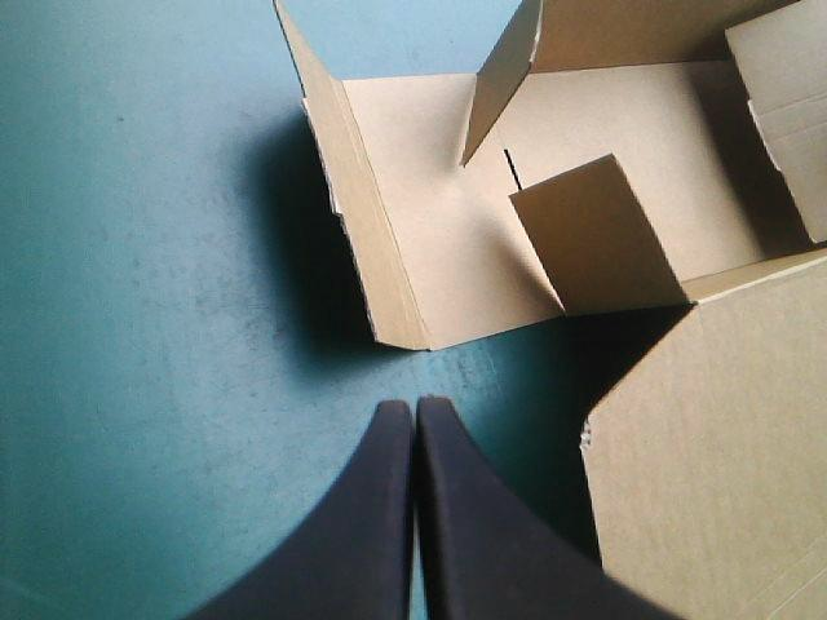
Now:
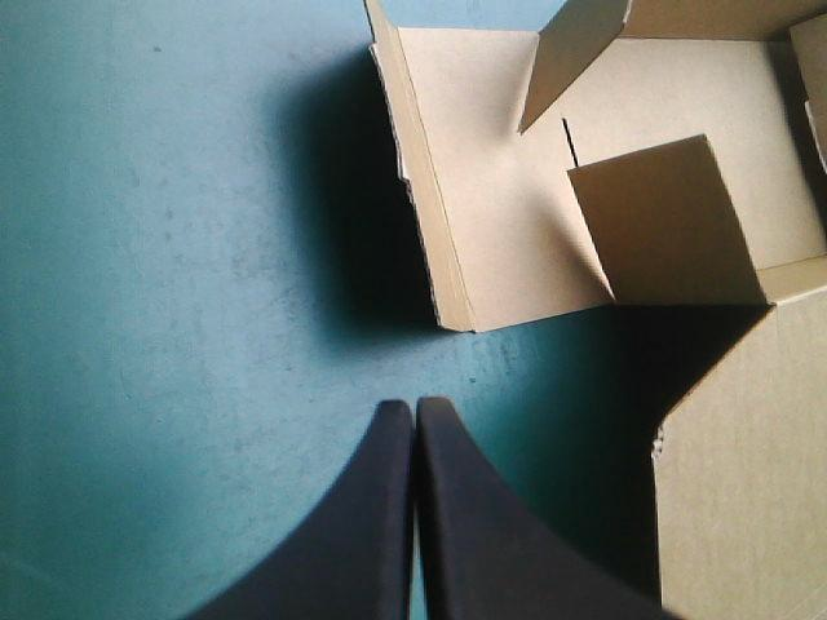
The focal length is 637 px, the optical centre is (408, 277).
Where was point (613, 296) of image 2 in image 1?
[563, 308]
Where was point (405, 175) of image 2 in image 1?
[338, 209]
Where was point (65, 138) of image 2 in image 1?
[40, 204]
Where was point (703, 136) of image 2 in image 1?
[611, 155]
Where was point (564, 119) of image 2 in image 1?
[505, 150]
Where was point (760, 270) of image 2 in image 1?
[710, 274]
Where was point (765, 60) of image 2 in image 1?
[703, 77]
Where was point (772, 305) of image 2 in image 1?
[693, 303]
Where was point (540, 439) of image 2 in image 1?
[501, 448]
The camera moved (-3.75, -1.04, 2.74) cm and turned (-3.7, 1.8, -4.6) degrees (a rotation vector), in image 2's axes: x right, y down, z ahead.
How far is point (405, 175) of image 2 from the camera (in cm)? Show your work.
Match in image 1: (338, 209)
Lens distortion: small
With the camera's turn undone = (338, 209) rotated by (3.7, -1.8, 4.6) degrees = (324, 160)
Parallax in x = 324 - 405 = -81 px
Pixels from centre = 324 - 408 = -84 px
Depth = (focal length × move right - pixels from centre × move ahead) / parallax = (637 × (-3.75) - (-84) × 2.74) / (-81) = (-2388.75 - (-230.16)) / (-81) = -2158.59 / (-81) = 26.6 cm
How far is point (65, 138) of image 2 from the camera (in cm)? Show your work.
Match in image 1: (40, 204)
Lens distortion: small
With the camera's turn undone = (40, 204) rotated by (3.7, -1.8, 4.6) degrees = (17, 129)
Parallax in x = 17 - 65 = -48 px
Pixels from centre = 17 - 408 = -391 px
Depth = (focal length × move right - pixels from centre × move ahead) / parallax = (637 × (-3.75) - (-391) × 2.74) / (-48) = (-2388.75 - (-1071.34)) / (-48) = -1317.41 / (-48) = 27.4 cm
